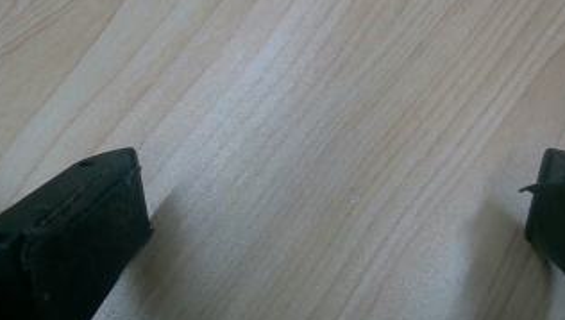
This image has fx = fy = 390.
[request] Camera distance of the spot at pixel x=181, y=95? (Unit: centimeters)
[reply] 11.1
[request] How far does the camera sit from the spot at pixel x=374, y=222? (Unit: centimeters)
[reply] 9.2
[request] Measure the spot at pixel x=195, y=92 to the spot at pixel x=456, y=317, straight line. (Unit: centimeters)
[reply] 8.8
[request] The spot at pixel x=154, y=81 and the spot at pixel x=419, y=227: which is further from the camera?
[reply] spot at pixel x=154, y=81
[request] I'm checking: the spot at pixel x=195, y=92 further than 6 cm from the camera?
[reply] yes
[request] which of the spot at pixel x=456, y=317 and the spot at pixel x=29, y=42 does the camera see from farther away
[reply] spot at pixel x=29, y=42
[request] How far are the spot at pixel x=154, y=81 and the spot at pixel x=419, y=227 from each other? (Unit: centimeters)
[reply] 8.3
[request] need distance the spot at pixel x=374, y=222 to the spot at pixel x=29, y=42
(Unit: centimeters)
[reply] 11.5
